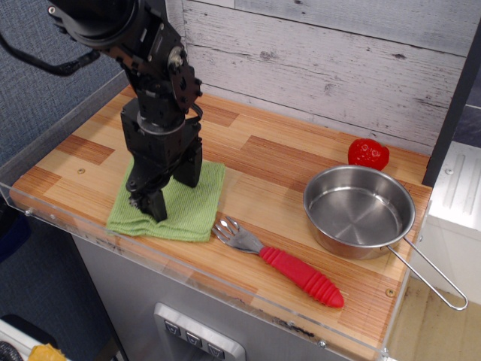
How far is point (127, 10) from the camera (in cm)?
25.0
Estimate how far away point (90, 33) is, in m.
0.25
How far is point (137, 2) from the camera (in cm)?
25.2
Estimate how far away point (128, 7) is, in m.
0.25
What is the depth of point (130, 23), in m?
0.25
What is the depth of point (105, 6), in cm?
23.2
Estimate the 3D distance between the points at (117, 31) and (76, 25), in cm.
2.4
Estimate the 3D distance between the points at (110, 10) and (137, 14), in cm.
2.1
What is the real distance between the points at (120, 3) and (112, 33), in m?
0.02
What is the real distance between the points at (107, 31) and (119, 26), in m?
0.007
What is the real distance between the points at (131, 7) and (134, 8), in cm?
0.2
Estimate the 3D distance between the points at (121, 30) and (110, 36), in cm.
0.7
